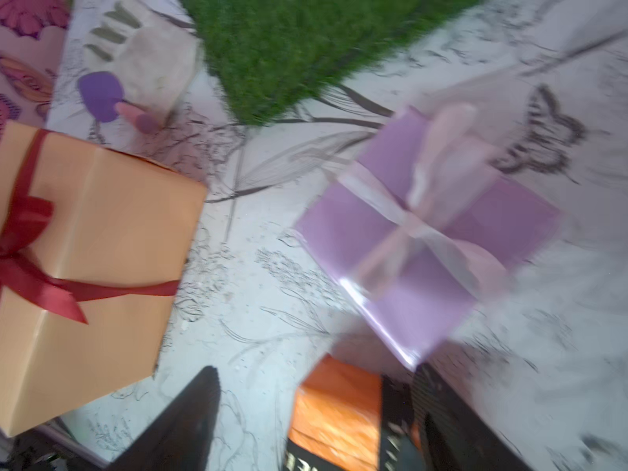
How far would the fingers have to move in a straight line to touch the tied red ribbon bow seen at [5, 252]? (in metres)
The gap is 0.303 m.
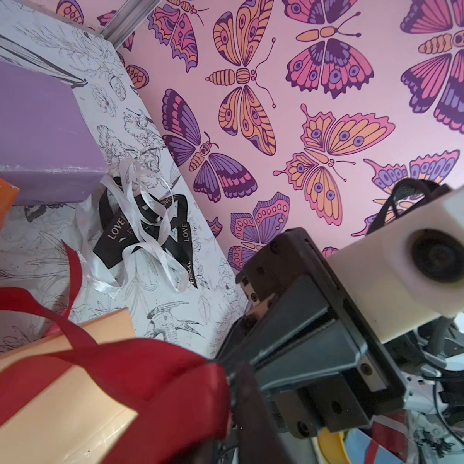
How far would the fingers have to move in a straight line to touch the lilac box seen at [2, 116]? (in metres)
The gap is 0.314 m.
